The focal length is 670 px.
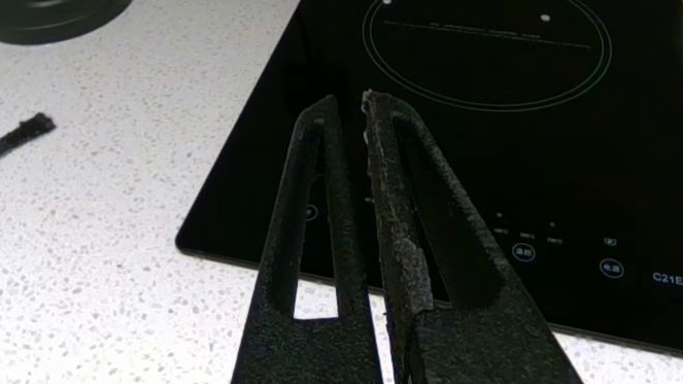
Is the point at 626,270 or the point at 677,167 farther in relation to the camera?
the point at 677,167

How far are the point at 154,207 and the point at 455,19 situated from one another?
0.939 ft

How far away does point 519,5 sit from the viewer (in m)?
0.547

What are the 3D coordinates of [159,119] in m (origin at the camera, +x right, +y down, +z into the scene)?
(-0.131, -0.051, 0.465)

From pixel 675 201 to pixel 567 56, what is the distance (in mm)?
146

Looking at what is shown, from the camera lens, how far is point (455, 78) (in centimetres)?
48.4

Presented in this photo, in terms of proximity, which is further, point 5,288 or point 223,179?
point 223,179

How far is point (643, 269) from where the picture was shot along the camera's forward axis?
1.227ft

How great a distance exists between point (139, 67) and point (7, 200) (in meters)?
0.148

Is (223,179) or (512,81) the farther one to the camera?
(512,81)

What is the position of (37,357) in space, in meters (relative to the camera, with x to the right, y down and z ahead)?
(-0.159, 0.086, 0.345)

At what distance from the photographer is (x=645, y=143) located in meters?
0.439

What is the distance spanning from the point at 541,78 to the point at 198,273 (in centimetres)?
28.0

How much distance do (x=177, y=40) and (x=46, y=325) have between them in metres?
0.262

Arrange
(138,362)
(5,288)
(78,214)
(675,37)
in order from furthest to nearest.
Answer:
1. (675,37)
2. (78,214)
3. (5,288)
4. (138,362)

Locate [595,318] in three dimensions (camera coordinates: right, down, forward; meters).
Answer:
(0.130, 0.064, 0.354)

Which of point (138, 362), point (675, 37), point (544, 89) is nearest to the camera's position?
point (138, 362)

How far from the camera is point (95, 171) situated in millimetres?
432

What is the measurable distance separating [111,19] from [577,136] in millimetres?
385

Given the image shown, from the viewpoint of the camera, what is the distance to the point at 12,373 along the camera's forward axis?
0.339m

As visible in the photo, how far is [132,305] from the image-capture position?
365mm

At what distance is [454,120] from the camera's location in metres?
0.453

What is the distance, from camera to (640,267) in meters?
0.375
